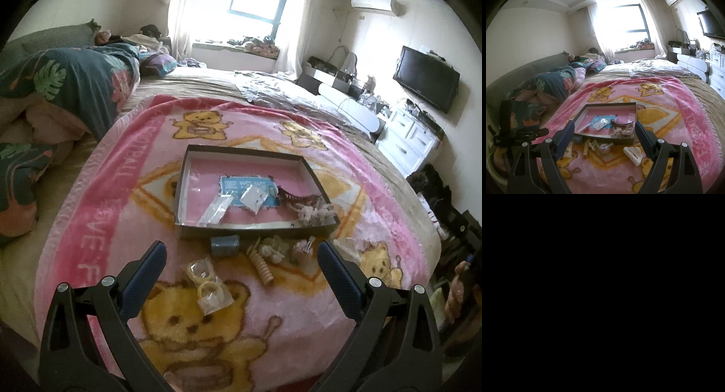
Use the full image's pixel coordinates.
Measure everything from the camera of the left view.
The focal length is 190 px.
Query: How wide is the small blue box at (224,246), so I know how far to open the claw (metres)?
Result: 0.042
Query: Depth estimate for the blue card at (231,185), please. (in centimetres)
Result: 38.9
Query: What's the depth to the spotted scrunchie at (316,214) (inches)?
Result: 12.5
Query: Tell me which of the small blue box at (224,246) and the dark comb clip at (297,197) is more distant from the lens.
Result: dark comb clip
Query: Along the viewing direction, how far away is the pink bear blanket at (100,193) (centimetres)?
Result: 30.4
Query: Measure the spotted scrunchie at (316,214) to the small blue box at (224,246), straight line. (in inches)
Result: 6.9
